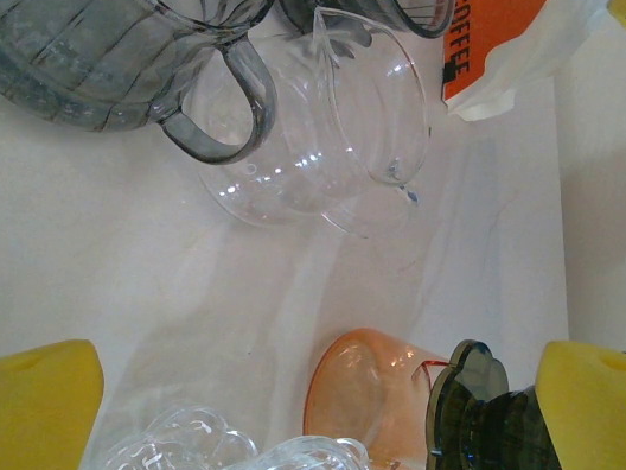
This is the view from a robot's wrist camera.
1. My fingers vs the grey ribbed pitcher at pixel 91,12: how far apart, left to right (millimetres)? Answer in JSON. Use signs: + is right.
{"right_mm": -69}
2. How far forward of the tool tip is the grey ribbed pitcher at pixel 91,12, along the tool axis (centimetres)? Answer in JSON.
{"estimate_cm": 8.0}
